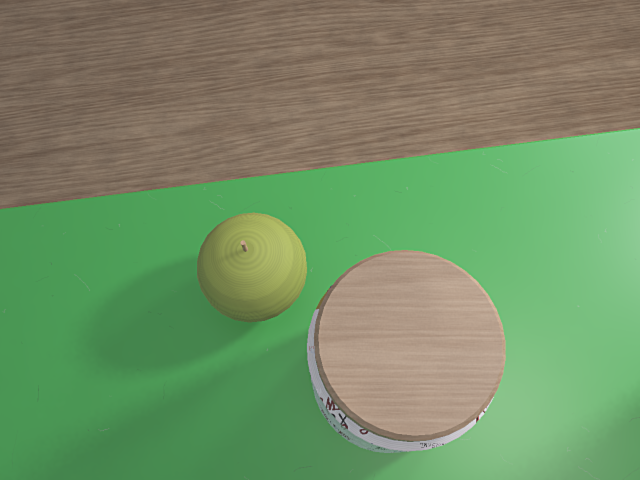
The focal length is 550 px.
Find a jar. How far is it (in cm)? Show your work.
Pixel: (405, 352)
Opposite edges: (396, 251), (416, 450)
Apparent size = √((416 − 396)² + (450 − 251)²) = 200 px
Actual size ≈ 8.4 cm
Distance from the camera = focal length × actual size / apparent size = 550 × 8.4 / 200 = 23.1 cm
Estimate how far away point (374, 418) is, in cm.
21.5
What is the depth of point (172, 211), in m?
0.367
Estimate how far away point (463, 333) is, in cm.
22.8
